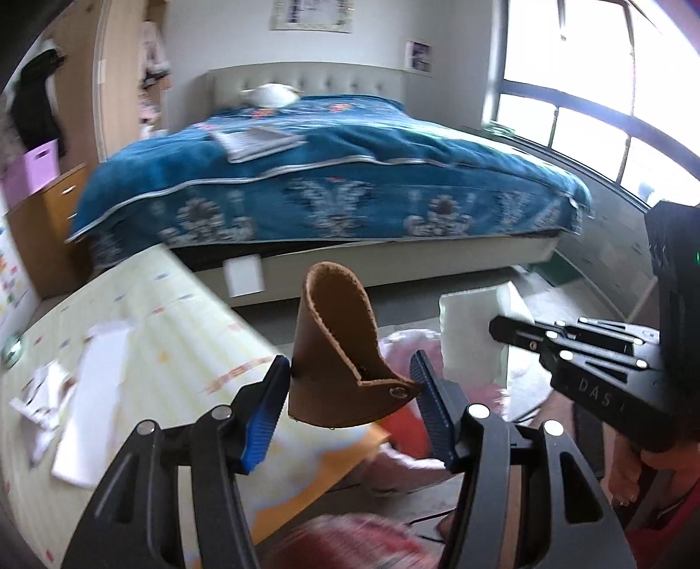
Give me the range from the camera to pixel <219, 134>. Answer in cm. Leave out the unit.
53.3
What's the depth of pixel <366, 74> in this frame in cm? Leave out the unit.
183.2
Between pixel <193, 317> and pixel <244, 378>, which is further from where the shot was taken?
pixel <193, 317>
